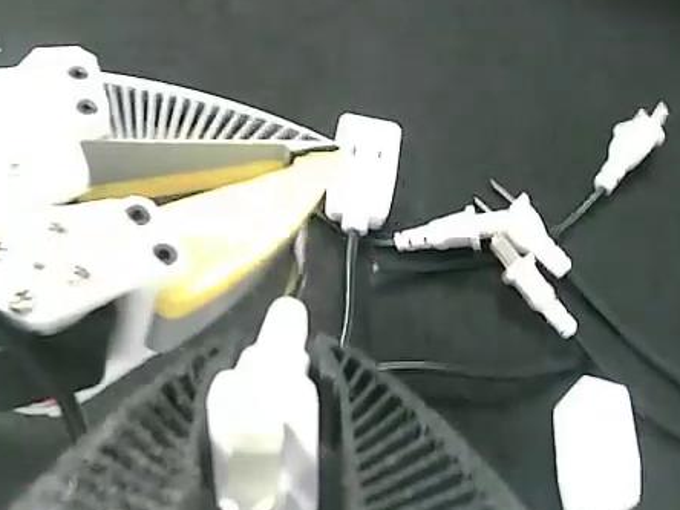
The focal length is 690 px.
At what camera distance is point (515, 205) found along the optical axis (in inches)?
12.89

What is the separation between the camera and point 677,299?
33.1 centimetres

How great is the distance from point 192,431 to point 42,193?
0.070 meters

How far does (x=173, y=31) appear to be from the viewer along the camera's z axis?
0.359 meters

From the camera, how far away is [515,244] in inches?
12.63

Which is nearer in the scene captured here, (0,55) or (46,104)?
(46,104)

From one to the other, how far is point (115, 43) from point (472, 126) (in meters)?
0.187

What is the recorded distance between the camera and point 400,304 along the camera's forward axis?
0.315 meters

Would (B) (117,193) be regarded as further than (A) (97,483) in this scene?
Yes

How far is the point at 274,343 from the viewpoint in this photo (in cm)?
12.0

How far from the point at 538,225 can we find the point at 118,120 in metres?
0.216

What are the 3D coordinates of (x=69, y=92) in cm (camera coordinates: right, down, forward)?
(-6.3, -3.8, 15.9)

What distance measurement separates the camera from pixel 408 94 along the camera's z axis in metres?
0.359

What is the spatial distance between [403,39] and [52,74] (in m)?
0.245

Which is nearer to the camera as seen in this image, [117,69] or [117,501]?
[117,501]

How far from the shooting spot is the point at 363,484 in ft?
0.305

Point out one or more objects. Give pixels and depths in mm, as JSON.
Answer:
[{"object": "white connector", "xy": [268, 417], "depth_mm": 106}]

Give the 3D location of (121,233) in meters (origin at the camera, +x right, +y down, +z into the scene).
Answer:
(-0.045, -0.004, 0.141)
